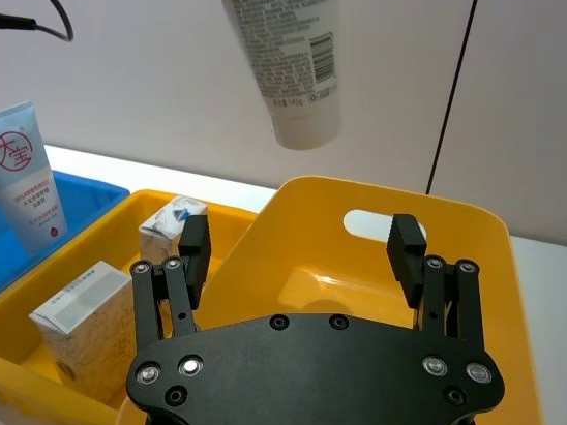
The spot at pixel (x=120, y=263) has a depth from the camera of 0.44 metres.
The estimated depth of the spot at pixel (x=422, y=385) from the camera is 0.11 metres.
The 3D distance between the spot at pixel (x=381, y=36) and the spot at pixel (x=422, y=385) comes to 0.40 metres.
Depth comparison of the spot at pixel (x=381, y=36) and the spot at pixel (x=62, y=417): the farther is the spot at pixel (x=381, y=36).
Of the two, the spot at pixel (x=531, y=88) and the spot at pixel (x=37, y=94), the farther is the spot at pixel (x=37, y=94).
